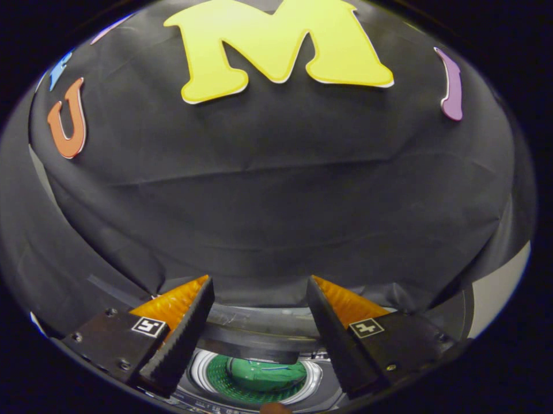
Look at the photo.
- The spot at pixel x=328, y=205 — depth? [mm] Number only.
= 417
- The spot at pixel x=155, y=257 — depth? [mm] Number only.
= 692
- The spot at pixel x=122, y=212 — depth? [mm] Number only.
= 478
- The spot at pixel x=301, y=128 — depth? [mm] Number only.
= 293
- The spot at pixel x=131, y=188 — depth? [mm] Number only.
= 403
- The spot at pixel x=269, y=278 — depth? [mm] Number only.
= 704
